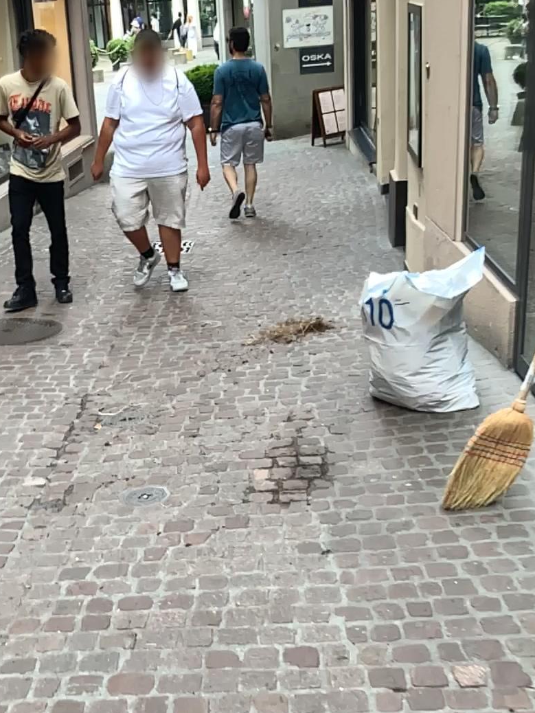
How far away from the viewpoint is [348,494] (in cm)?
397

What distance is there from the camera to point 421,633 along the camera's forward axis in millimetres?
2987

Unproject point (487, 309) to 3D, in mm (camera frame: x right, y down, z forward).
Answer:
(921, -194, 4733)

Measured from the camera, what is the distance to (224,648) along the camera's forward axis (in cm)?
296

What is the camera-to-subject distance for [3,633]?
310 centimetres

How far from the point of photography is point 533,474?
3.99m

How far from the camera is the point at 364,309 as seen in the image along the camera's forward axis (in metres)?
4.73

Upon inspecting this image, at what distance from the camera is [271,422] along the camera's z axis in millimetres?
4753

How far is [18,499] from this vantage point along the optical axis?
13.4 ft

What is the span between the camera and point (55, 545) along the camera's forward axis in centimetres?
367
